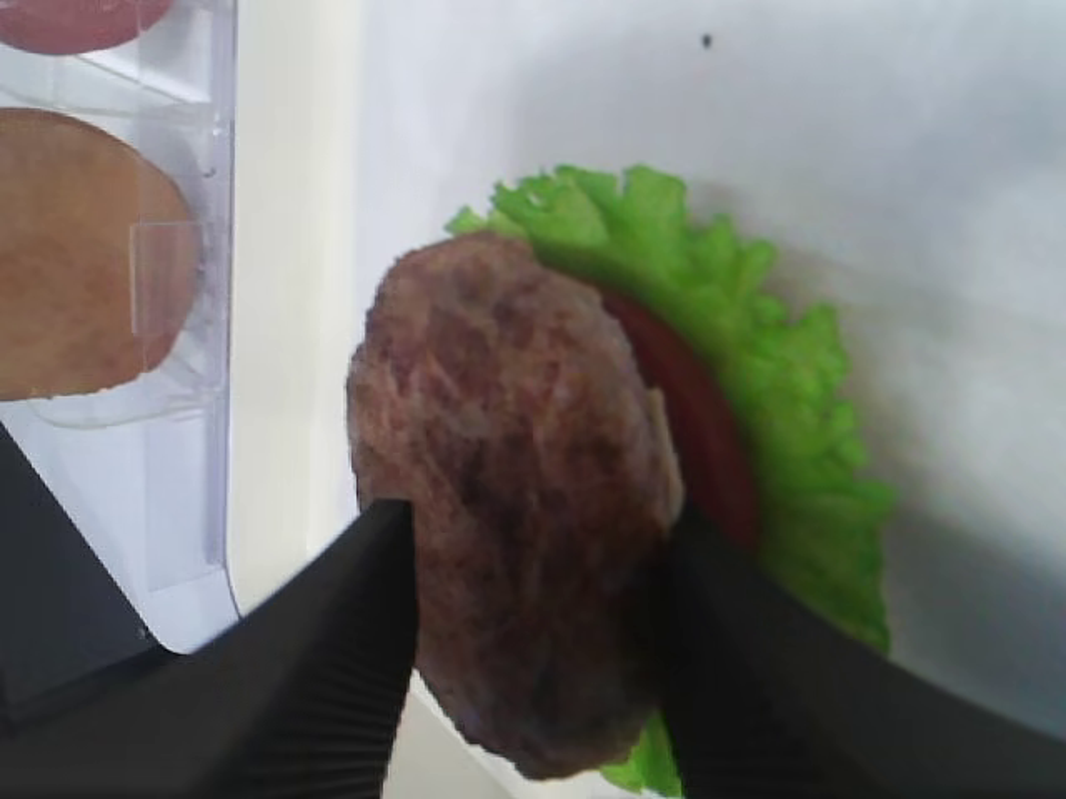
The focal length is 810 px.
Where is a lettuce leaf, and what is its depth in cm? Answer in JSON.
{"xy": [623, 233], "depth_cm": 13.5}
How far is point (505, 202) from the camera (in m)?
0.148
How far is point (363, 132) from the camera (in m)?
0.214
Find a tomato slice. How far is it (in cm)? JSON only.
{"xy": [708, 441], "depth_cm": 12.3}
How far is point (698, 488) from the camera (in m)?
0.123
